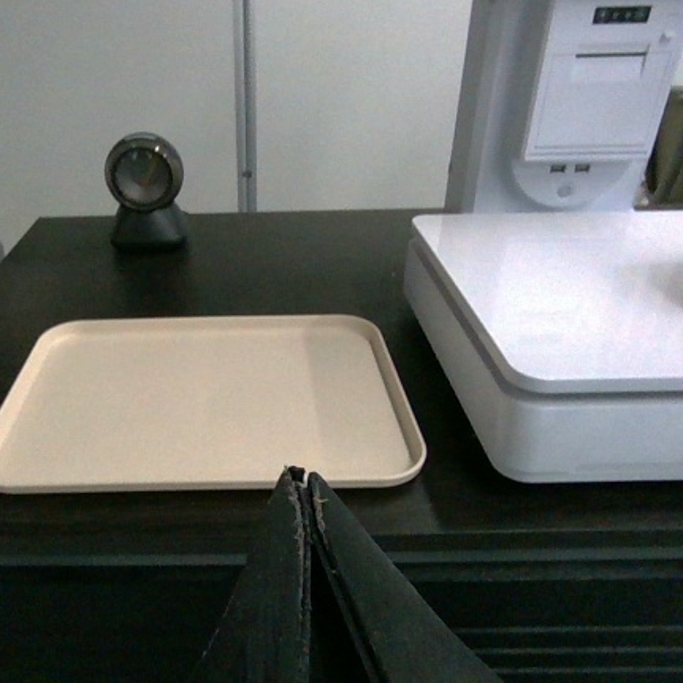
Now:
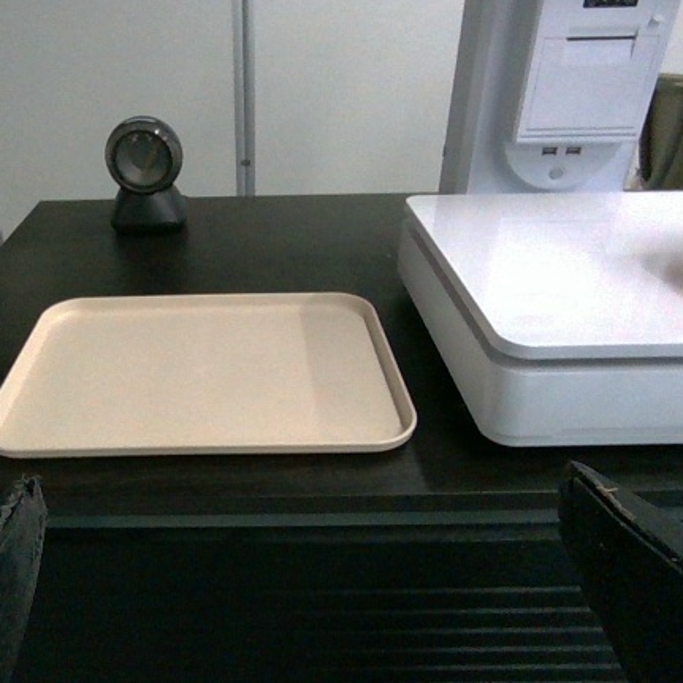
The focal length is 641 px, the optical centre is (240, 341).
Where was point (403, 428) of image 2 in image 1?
[412, 462]
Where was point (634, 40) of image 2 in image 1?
[645, 56]
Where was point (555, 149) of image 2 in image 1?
[563, 167]
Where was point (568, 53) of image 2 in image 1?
[577, 70]
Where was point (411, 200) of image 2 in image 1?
[417, 220]
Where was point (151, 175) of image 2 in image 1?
[151, 192]
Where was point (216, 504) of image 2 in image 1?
[218, 543]
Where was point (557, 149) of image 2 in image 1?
[565, 167]
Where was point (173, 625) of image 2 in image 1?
[174, 666]
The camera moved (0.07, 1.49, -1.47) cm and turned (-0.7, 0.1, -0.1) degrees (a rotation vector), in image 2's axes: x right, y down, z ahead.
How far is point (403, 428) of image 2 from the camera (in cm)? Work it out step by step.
In image 1: (412, 462)
Lens distortion: small
With the camera's turn undone = (412, 462) rotated by (0.7, -0.1, 0.1) degrees = (410, 454)
Shift in y = 454 - 428 = 26 px
Pixels from centre = 454 - 341 = 113 px
Depth = (focal length * move down - pixels from centre * move ahead) / shift = (641 * 1.49 - 113 * (-1.47)) / 26 = (955.09 - (-166.11)) / 26 = 1121.2 / 26 = 43.1 cm
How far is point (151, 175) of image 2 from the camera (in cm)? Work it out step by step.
In image 1: (151, 192)
Lens distortion: small
With the camera's turn undone = (151, 192) rotated by (0.7, -0.1, 0.1) degrees = (150, 184)
Shift in y = 184 - 175 = 9 px, too small to triangulate
Depth ~ 76.3 cm
